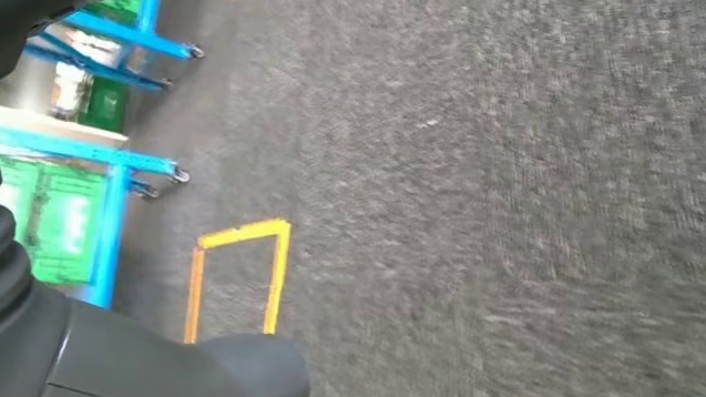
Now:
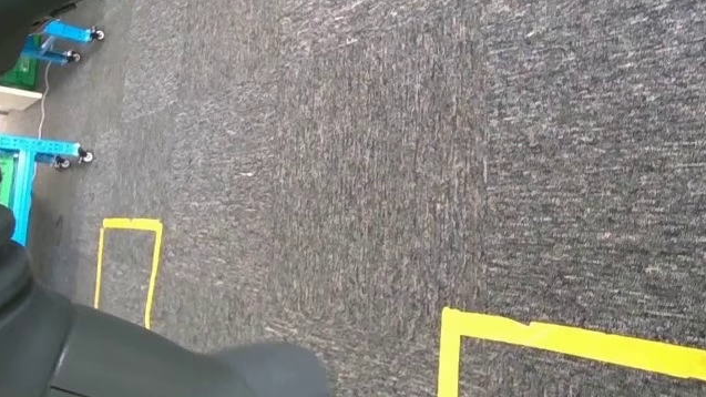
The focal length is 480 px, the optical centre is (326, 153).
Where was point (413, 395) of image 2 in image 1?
out of view
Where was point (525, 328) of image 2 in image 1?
out of view
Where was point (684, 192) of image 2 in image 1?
out of view
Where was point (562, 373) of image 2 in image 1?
out of view
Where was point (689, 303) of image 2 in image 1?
out of view
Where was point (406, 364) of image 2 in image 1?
out of view
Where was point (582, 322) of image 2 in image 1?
out of view
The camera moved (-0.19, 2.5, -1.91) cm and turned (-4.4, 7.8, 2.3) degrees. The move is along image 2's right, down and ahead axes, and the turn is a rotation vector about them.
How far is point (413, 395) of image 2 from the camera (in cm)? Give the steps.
Same point in image 1: out of view, so can't triangulate
Depth ≈ 58.5 cm
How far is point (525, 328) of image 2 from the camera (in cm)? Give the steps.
Same point in image 1: out of view, so can't triangulate
Depth ≈ 48.8 cm
